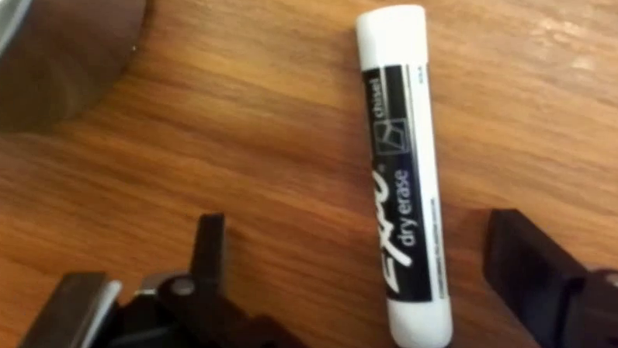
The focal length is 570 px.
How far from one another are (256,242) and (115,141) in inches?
2.26

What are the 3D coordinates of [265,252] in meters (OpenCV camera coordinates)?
(-0.014, 0.025, 0.183)

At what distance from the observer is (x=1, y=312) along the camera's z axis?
189mm

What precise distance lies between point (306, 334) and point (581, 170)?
0.097m

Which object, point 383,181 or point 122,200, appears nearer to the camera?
point 383,181

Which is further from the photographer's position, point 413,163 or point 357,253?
point 357,253

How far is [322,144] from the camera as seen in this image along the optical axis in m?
0.180

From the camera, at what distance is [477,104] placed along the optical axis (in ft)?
0.580

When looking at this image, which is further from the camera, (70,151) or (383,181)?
(70,151)

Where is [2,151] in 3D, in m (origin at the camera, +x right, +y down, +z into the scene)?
(-0.104, -0.008, 0.186)

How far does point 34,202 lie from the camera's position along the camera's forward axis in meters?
0.187

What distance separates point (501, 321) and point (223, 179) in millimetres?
97

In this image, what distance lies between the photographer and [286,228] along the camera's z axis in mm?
183

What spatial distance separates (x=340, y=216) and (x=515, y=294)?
0.054 meters

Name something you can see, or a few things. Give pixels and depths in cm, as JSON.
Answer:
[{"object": "grey metal pot", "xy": [98, 25], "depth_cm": 14.6}]

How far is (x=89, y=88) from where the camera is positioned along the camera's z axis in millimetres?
167

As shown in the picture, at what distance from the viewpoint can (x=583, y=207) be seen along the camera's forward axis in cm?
17.7

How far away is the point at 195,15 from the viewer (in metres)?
0.180
